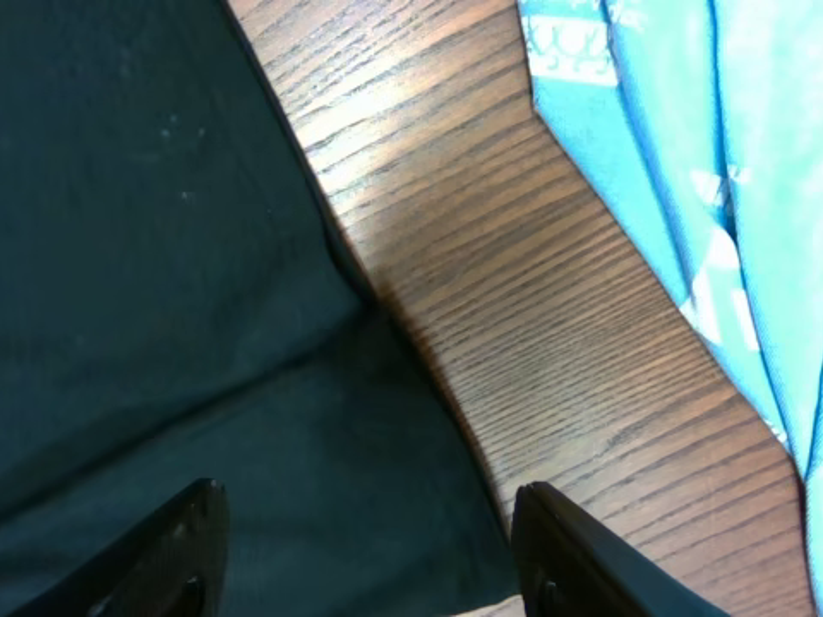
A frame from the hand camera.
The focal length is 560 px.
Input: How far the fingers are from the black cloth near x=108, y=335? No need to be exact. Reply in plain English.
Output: Distance is 17 cm.
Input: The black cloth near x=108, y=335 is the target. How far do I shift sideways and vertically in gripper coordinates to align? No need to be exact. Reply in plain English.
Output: Move the gripper 11 cm left and 3 cm down.
